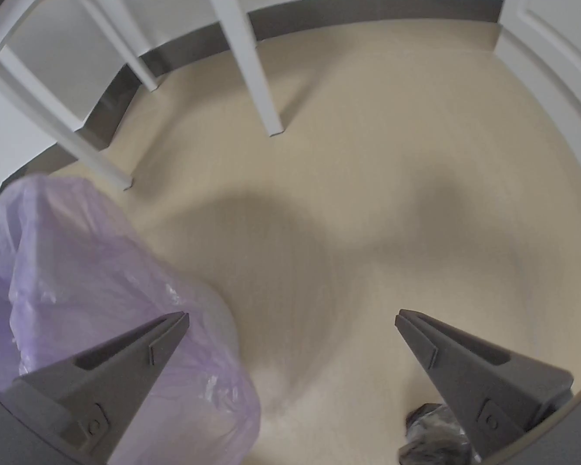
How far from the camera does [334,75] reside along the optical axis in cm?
39.5

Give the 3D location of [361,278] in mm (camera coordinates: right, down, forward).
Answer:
(86, 57, 267)

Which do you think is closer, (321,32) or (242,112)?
(242,112)

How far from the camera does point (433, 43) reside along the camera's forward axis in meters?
0.383

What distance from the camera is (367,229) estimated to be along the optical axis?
0.285m

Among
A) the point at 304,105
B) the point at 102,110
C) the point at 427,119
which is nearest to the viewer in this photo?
the point at 427,119

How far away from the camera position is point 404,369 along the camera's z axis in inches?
8.79

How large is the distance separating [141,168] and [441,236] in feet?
1.836

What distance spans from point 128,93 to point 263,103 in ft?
1.918

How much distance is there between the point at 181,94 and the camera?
485 mm

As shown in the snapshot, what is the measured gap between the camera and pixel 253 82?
26.4 centimetres

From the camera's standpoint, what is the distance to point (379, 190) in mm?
297

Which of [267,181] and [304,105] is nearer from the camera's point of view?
[267,181]

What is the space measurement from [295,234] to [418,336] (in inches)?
9.03

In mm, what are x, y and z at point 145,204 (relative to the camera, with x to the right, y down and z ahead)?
(-275, -47, 380)

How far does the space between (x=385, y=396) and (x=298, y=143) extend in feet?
1.217

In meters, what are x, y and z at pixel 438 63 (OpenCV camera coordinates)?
(0.332, -0.363, 0.358)

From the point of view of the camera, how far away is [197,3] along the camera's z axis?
0.381 m

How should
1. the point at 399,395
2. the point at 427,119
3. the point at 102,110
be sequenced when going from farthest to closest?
the point at 102,110, the point at 427,119, the point at 399,395

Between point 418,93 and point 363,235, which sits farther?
point 418,93

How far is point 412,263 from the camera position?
0.259 m

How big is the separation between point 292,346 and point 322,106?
38.5 centimetres

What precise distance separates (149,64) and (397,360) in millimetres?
918
